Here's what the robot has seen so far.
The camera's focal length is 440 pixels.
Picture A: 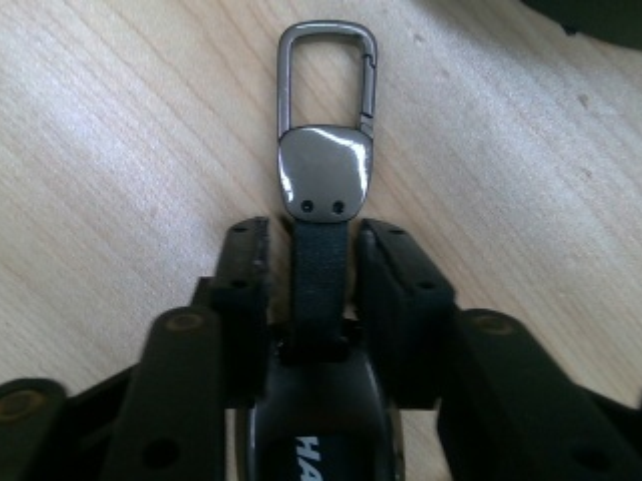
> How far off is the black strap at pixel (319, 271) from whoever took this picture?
Around 0.087 meters.
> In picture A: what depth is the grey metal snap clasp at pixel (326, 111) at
Around 0.102 meters.
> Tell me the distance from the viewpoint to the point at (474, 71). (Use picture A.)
Around 0.102 meters.
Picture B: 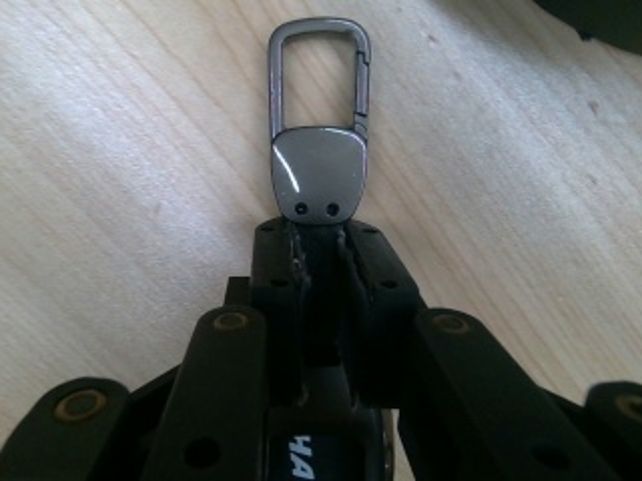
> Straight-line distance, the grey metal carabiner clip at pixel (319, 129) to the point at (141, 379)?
Around 0.084 meters.
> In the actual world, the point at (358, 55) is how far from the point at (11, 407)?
Around 0.131 meters.
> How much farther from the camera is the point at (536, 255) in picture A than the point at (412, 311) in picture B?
0.040 meters.
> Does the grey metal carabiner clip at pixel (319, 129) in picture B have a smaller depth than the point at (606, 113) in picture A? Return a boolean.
True
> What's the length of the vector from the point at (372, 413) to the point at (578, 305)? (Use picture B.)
Around 0.069 meters.
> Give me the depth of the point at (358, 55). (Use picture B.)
Around 0.095 meters.
